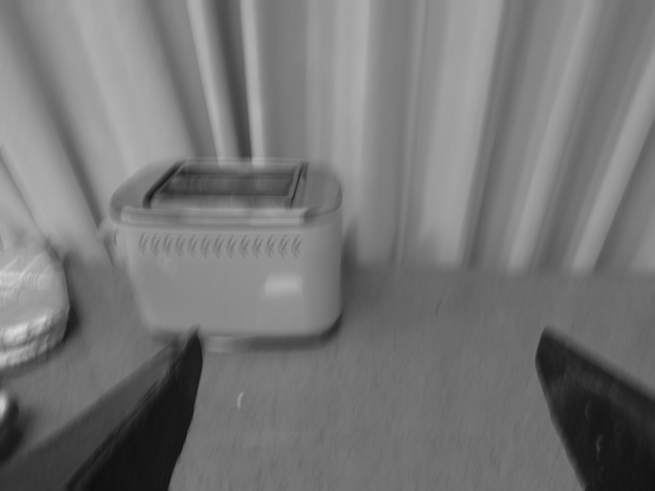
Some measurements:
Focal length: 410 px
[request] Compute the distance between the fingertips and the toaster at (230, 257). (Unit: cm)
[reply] 34.1
